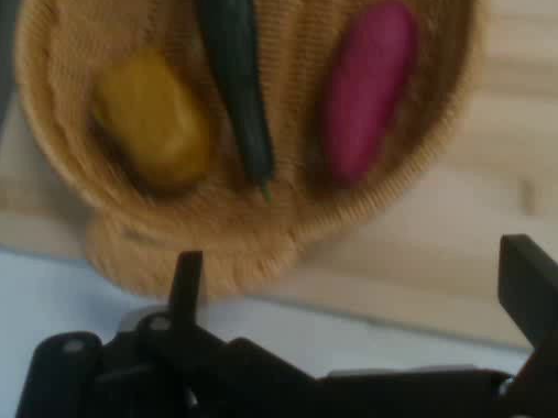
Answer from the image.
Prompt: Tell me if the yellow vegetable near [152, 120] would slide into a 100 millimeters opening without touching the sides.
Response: Yes

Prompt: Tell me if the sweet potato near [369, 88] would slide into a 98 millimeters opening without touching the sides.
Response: Yes

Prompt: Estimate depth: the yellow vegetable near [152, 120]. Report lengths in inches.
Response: 14.8 inches

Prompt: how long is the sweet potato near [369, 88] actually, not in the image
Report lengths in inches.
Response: 4.1 inches

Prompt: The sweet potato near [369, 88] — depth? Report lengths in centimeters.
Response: 36.1 centimeters

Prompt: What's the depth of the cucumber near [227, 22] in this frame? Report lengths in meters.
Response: 0.361 meters

